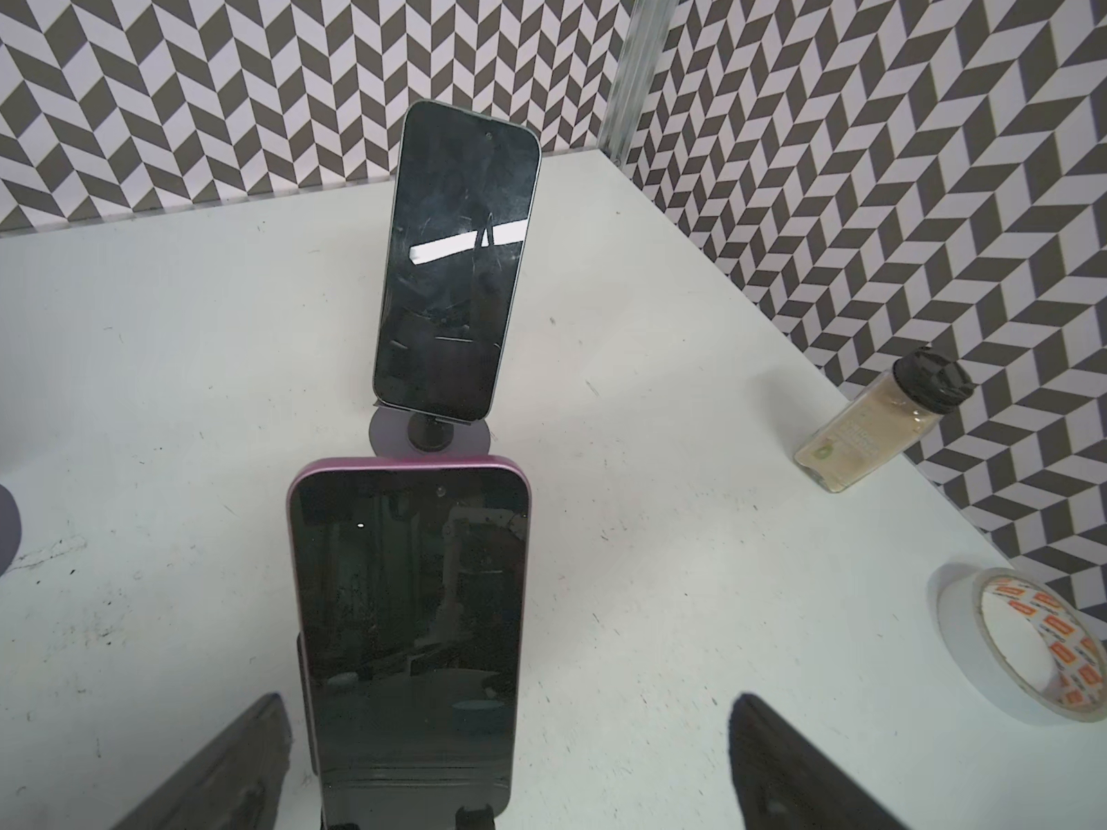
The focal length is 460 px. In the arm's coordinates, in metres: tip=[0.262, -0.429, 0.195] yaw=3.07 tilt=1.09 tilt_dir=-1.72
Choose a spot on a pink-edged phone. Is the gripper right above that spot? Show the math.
Pink-edged phone: at (407, 534)
Where the gripper would land: (454, 766)
Error right in the picture ≈ -0.023 m
Error up in the picture ≈ 0.051 m
Picture right, in the arm's axes = (cos(yaw), sin(yaw)) = (cos(3.07), sin(3.07)) = (-0.997, 0.072)
Picture up, in the arm's axes = (-sin(yaw), cos(yaw)) = (-0.072, -0.997)
Move = error right × picture right + error up × picture up = -0.023 × (-0.997, 0.072) + 0.051 × (-0.072, -0.997) = (0.019, -0.053) m
Target = tip + move = (0.262, -0.429) + (0.019, -0.053) = (0.281, -0.482) m
Distance to move = √(0.019² + (-0.053)²) = 0.056 m
Lined up (within 0.02 m)? 0.056 ≥ 0.02, so no
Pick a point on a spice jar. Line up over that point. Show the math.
Spice jar: at (906, 402)
Where the gripper would land: (454, 766)
Error right in the picture ≈ 0.275 m
Error up in the picture ≈ 0.183 m
Picture right, in the arm's axes = (cos(yaw), sin(yaw)) = (cos(3.07), sin(3.07)) = (-0.997, 0.072)
Picture up, in the arm's axes = (-sin(yaw), cos(yaw)) = (-0.072, -0.997)
Move = error right × picture right + error up × picture up = 0.275 × (-0.997, 0.072) + 0.183 × (-0.072, -0.997) = (-0.287, -0.163) m
Target = tip + move = (0.262, -0.429) + (-0.287, -0.163) = (-0.025, -0.592) m
Distance to move = √((-0.287)² + (-0.163)²) = 0.330 m
Lined up before the move (within 0.02 m)? 0.330 ≥ 0.02, so no
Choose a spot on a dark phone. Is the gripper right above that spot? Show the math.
Dark phone: at (468, 171)
Where the gripper would land: (454, 766)
Error right in the picture ≈ -0.011 m, after correcting for the viewing angle (in raw pixels, the point is right of the landing spot)
Error up in the picture ≈ 0.235 m
Picture right, in the arm's axes = (cos(yaw), sin(yaw)) = (cos(3.07), sin(3.07)) = (-0.997, 0.072)
Picture up, in the arm's axes = (-sin(yaw), cos(yaw)) = (-0.072, -0.997)
Move = error right × picture right + error up × picture up = -0.011 × (-0.997, 0.072) + 0.235 × (-0.072, -0.997) = (-0.006, -0.235) m
Target = tip + move = (0.262, -0.429) + (-0.006, -0.235) = (0.256, -0.664) m
Distance to move = √((-0.006)² + (-0.235)²) = 0.235 m
Lined up (within 0.02 m)? 0.235 ≥ 0.02, so no
